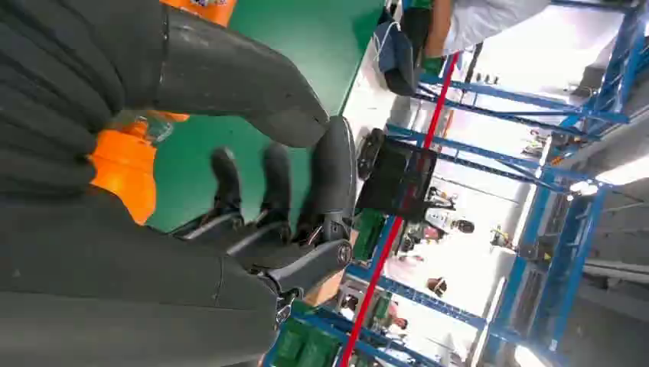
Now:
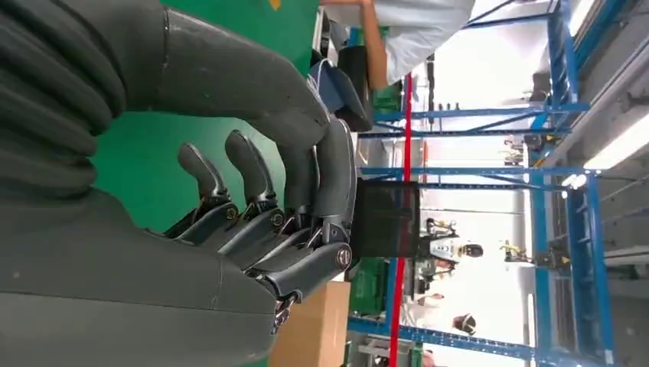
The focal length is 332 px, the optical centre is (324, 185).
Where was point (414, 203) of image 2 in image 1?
[426, 172]
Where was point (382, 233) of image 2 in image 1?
[389, 191]
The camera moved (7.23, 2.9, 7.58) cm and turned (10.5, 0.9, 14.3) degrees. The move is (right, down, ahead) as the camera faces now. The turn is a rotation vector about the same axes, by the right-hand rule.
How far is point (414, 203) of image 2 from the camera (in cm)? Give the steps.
Same point in image 1: (426, 172)
Lens distortion: small
With the camera's turn undone = (426, 172) rotated by (-10.5, -0.9, -14.3) degrees = (422, 208)
Disparity in x = 422 - 414 = 8 px, too small to triangulate
Depth by eye: about 198.6 cm
